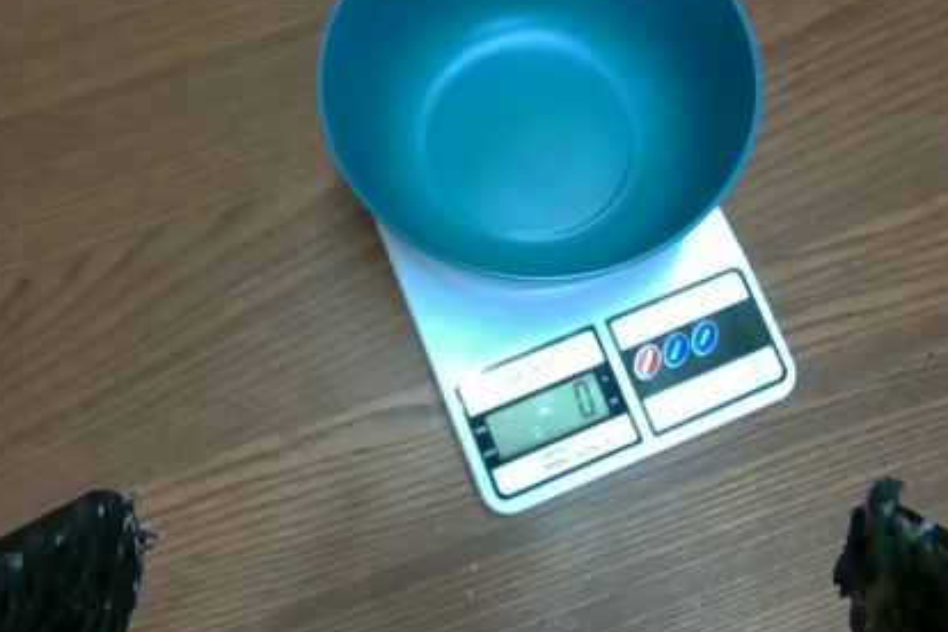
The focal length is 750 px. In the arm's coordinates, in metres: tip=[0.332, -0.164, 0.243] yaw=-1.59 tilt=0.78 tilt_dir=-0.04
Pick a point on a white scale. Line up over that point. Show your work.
White scale: at (566, 408)
Spot straight below the gripper: (491, 524)
Error right in the image ≈ 0.032 m
Error up in the image ≈ 0.049 m
Image right, in the arm's axes = (cos(yaw), sin(yaw)) = (cos(-1.59), sin(-1.59)) = (-0.019, -1.000)
Image up, in the arm's axes = (-sin(yaw), cos(yaw)) = (1.000, -0.019)
Move = error right × image right + error up × image up = 0.032 × (-0.019, -1.000) + 0.049 × (1.000, -0.019) = (0.048, -0.033) m
Goal = tip + move = (0.332, -0.164) + (0.048, -0.033) = (0.380, -0.197) m
Distance to move = √(0.048² + (-0.033)²) = 0.058 m
Already lined up (within 0.02 m)? 0.058 ≥ 0.02, so no
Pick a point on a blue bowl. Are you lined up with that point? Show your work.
Blue bowl: at (536, 76)
Spot straight below the gripper: (491, 524)
Error right in the image ≈ 0.019 m
Error up in the image ≈ 0.202 m
Image right, in the arm's axes = (cos(yaw), sin(yaw)) = (cos(-1.59), sin(-1.59)) = (-0.019, -1.000)
Image up, in the arm's axes = (-sin(yaw), cos(yaw)) = (1.000, -0.019)
Move = error right × image right + error up × image up = 0.019 × (-0.019, -1.000) + 0.202 × (1.000, -0.019) = (0.202, -0.023) m
Goal = tip + move = (0.332, -0.164) + (0.202, -0.023) = (0.534, -0.187) m
Distance to move = √(0.202² + (-0.023)²) = 0.203 m
Lined up (within 0.02 m)? 0.203 ≥ 0.02, so no
